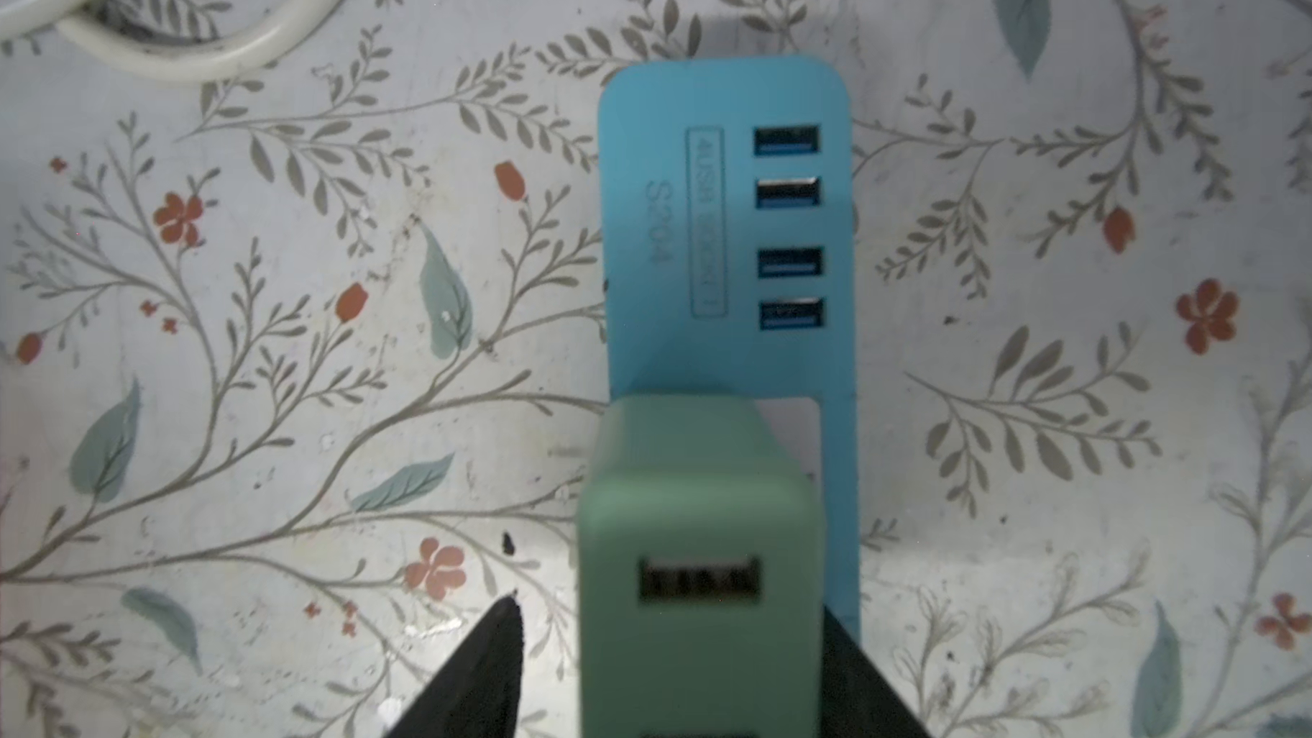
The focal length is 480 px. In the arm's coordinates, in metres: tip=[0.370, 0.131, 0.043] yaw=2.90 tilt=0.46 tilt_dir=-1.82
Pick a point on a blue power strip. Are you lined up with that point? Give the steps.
Blue power strip: at (725, 139)
Where the gripper would land: (665, 628)
Offset right in the picture ≈ 0.011 m
Offset up in the picture ≈ 0.089 m
Picture right, in the arm's axes = (cos(yaw), sin(yaw)) = (cos(2.90), sin(2.90)) = (-0.971, 0.239)
Picture up, in the arm's axes = (-sin(yaw), cos(yaw)) = (-0.239, -0.971)
Move = offset right * picture right + offset up * picture up = 0.011 * (-0.971, 0.239) + 0.089 * (-0.239, -0.971) = (-0.032, -0.084) m
Goal = tip + move = (0.370, 0.131) + (-0.032, -0.084) = (0.338, 0.047) m
Distance to move = sqrt((-0.032)^2 + (-0.084)^2) = 0.090 m
Lined up (within 0.02 m)? 0.090 >= 0.02, so no
